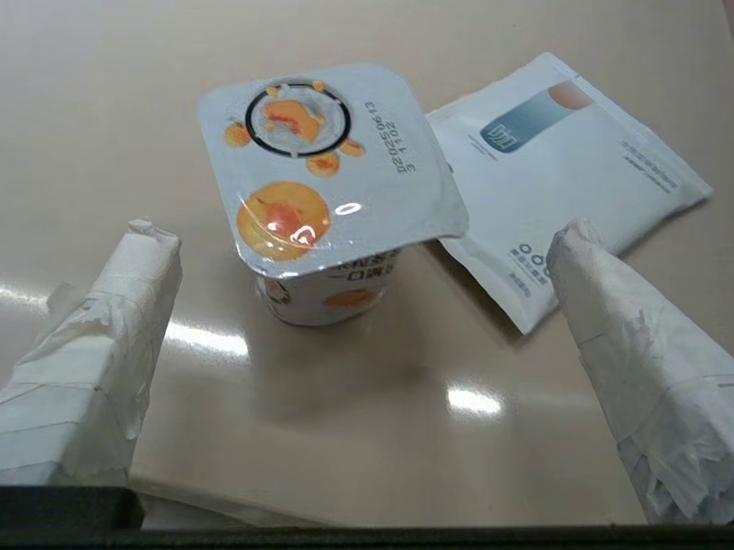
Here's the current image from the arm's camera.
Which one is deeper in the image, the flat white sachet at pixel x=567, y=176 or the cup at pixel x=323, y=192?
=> Of the cup at pixel x=323, y=192 and the flat white sachet at pixel x=567, y=176, the camera is farther from the flat white sachet.
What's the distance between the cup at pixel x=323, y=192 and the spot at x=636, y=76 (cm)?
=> The actual distance between the cup at pixel x=323, y=192 and the spot at x=636, y=76 is close to 21.8 cm.
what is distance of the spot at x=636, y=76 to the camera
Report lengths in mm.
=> Seen from the camera, the spot at x=636, y=76 lies at a depth of 263 mm.
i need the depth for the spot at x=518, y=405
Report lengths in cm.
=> The spot at x=518, y=405 appears at a camera distance of 17.0 cm.
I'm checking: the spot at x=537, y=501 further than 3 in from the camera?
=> Yes
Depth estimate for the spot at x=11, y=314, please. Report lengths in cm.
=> The range from the camera to the spot at x=11, y=314 is 15.8 cm.
